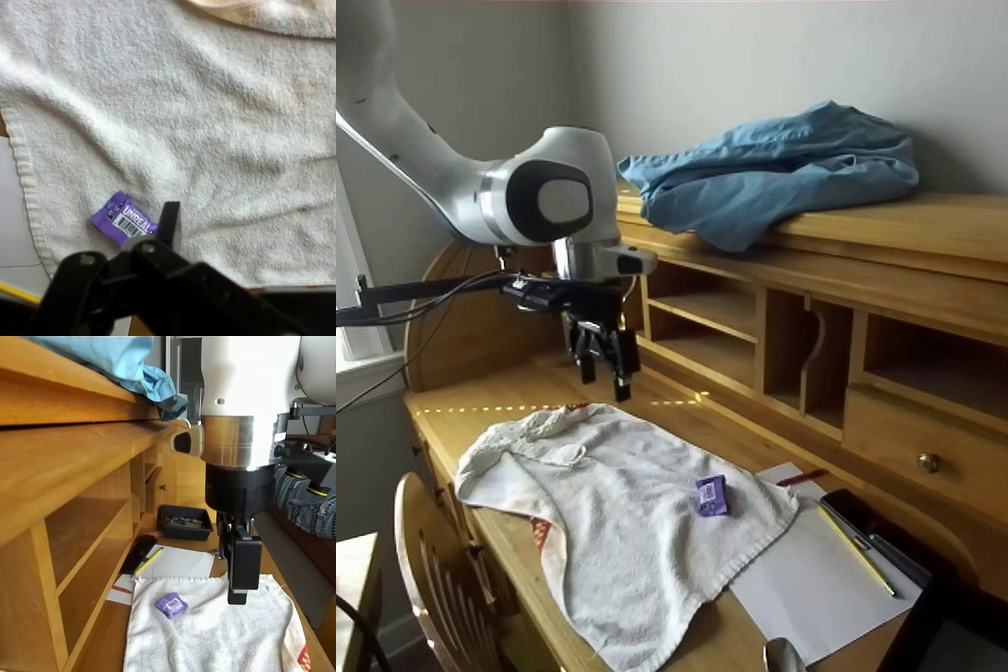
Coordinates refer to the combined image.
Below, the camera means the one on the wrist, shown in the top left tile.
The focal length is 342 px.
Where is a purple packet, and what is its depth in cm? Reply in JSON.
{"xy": [119, 219], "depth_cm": 34.6}
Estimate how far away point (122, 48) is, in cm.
31.0
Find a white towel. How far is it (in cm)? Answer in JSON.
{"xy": [236, 153], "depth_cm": 33.0}
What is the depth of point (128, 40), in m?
0.308
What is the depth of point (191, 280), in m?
0.091
